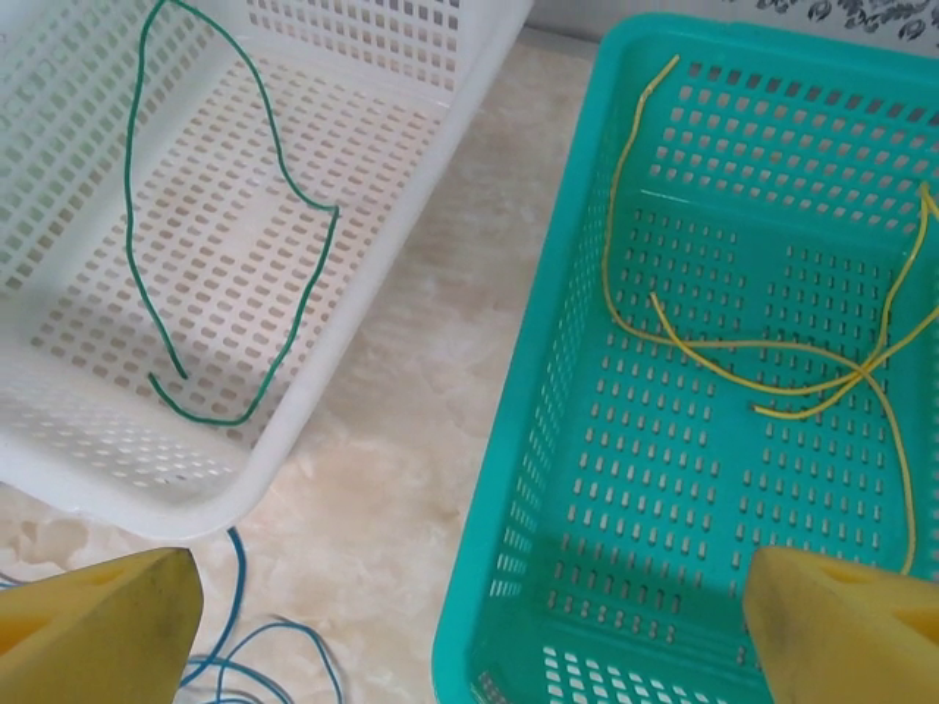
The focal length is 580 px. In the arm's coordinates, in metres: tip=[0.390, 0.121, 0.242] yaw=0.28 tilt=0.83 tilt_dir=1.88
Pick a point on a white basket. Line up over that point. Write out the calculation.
White basket: at (374, 280)
Going straight down, the gripper lands at: (480, 581)
Error right in the image ≈ -0.045 m
Error up in the image ≈ 0.120 m
Image right, in the arm's axes = (cos(yaw), sin(yaw)) = (cos(0.28), sin(0.28)) = (0.961, 0.276)
Image up, in the arm's axes = (-sin(yaw), cos(yaw)) = (-0.276, 0.961)
Move = error right * image right + error up * image up = -0.045 * (0.961, 0.276) + 0.120 * (-0.276, 0.961) = (-0.076, 0.103) m
Goal = tip + move = (0.390, 0.121) + (-0.076, 0.103) = (0.314, 0.224) m
Length of the move = sqrt((-0.076)^2 + 0.103^2) = 0.128 m
Lined up to begin with (within 0.02 m)? 0.128 >= 0.02, so no
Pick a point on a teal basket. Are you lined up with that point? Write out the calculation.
Teal basket: at (521, 368)
Going straight down, the gripper lands at: (480, 581)
Error right in the image ≈ 0.017 m
Error up in the image ≈ 0.081 m
Image right, in the arm's axes = (cos(yaw), sin(yaw)) = (cos(0.28), sin(0.28)) = (0.961, 0.276)
Image up, in the arm's axes = (-sin(yaw), cos(yaw)) = (-0.276, 0.961)
Move = error right * image right + error up * image up = 0.017 * (0.961, 0.276) + 0.081 * (-0.276, 0.961) = (-0.006, 0.083) m
Goal = tip + move = (0.390, 0.121) + (-0.006, 0.083) = (0.384, 0.204) m
Length of the move = sqrt((-0.006)^2 + 0.083^2) = 0.083 m
Lined up (within 0.02 m)? 0.083 >= 0.02, so no
